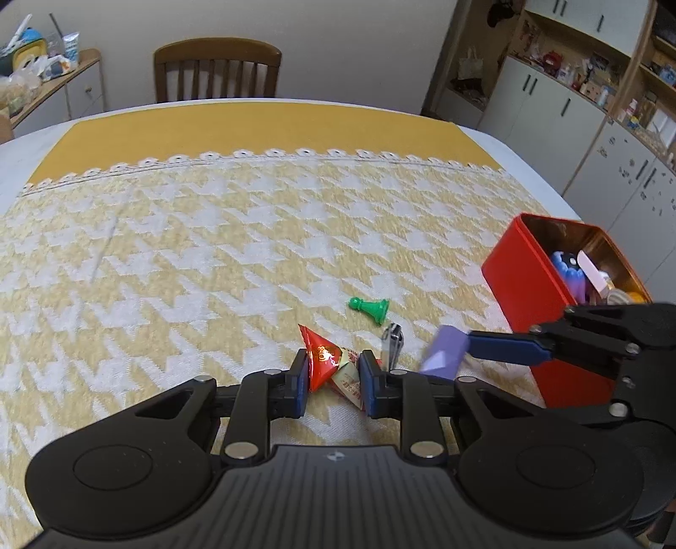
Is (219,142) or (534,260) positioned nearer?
(534,260)

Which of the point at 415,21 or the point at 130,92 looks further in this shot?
the point at 415,21

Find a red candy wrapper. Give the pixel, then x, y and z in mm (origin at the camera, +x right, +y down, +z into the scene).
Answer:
(328, 363), at (-3, 38, 143)

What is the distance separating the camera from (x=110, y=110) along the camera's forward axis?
79.3 centimetres

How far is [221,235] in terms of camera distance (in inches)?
9.03

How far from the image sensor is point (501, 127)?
2.01 m

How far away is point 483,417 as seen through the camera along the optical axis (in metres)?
0.07

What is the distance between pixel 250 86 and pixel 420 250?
2.918 ft

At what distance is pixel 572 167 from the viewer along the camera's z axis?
1.51m

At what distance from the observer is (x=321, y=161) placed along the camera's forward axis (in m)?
0.33

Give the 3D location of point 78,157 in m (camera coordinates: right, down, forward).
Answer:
(-0.312, -0.151, 0.267)

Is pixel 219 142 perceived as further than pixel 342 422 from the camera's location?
Yes

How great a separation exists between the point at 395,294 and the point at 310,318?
0.07 m

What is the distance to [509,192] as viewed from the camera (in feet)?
1.27

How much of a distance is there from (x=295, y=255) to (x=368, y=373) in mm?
133

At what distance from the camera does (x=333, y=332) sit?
196 mm

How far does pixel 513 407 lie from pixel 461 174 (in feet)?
1.22

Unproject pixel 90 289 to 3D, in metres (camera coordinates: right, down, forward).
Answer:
(-0.172, 0.005, 0.174)
